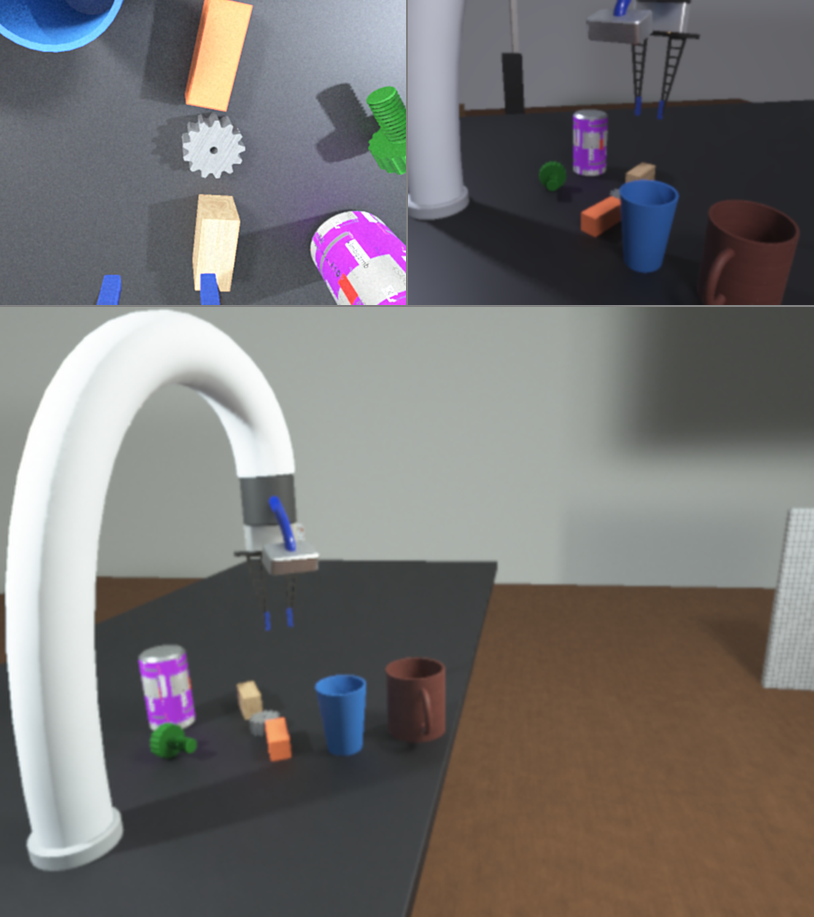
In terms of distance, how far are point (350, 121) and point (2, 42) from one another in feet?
0.86

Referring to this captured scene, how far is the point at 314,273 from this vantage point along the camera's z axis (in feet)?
1.12

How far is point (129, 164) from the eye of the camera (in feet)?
0.94

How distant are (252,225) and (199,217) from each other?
5.3 cm

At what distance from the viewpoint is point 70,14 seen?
0.22 metres

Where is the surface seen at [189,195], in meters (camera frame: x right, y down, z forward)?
(-0.011, 0.035, 0.302)

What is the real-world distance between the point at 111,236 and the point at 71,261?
4.5cm

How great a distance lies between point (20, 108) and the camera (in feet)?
0.86

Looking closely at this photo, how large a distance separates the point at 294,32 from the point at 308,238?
0.572ft

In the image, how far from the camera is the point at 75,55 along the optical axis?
25.2cm

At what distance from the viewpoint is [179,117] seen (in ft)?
0.91

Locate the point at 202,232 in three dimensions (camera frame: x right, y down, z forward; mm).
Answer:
(-1, 59, 273)

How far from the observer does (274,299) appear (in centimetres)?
35.1

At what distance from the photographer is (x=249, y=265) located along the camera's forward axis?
33.4 centimetres

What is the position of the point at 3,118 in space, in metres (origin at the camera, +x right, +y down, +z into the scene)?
(-0.150, -0.025, 0.265)

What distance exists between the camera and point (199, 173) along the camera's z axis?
0.969 feet
